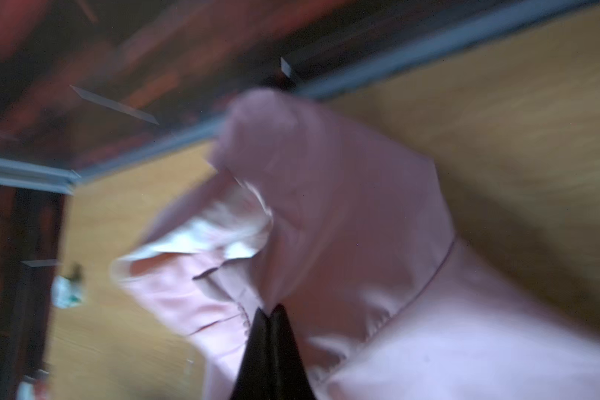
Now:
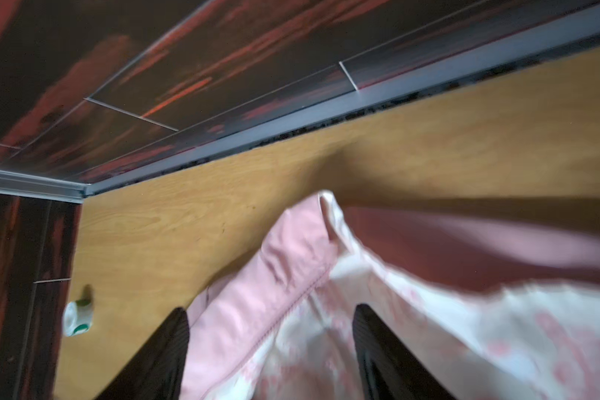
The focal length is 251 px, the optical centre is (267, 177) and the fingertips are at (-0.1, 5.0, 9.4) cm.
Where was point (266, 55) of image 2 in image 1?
[223, 54]
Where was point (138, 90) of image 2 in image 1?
[120, 85]
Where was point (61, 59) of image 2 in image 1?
[56, 61]
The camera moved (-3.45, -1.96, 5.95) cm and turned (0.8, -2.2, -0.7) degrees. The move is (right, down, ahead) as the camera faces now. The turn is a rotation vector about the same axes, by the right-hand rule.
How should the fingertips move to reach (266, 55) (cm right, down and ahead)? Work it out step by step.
In image 1: (223, 54)
Lens distortion: small
With the camera's turn undone = (223, 54) rotated by (-0.8, 2.2, 0.7) degrees = (235, 59)
Shift in x = 235 - 266 = -31 px
Pixels from centre = 235 - 267 = -32 px
Depth = (focal length * move right - pixels from centre * move ahead) / shift = (251 * (-3.45) - (-32) * 5.95) / (-31) = (-865.95 - (-190.4)) / (-31) = -675.55 / (-31) = 21.8 cm
Right of the camera ~ -0.1 cm
Down from the camera ~ -9.9 cm
From the fingertips = (right, down, depth) - fingertips = (-0.1, -9.9, 21.8) - (-0.1, 5.0, 9.4) = (0.0, -14.9, 12.4) cm
Would closing now pinch that exact spot? no
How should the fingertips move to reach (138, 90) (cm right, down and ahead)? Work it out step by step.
In image 1: (120, 85)
Lens distortion: small
With the camera's turn undone = (120, 85) rotated by (-0.8, 2.2, 0.7) degrees = (134, 89)
Shift in x = 134 - 138 = -4 px, too small to triangulate
Depth by eye ~ 24.8 cm
Right of the camera ~ -12.8 cm
Down from the camera ~ -8.1 cm
From the fingertips = (right, down, depth) - fingertips = (-12.8, -8.1, 24.8) - (-0.1, 5.0, 9.4) = (-12.7, -13.1, 15.4) cm
Would closing now pinch that exact spot? no
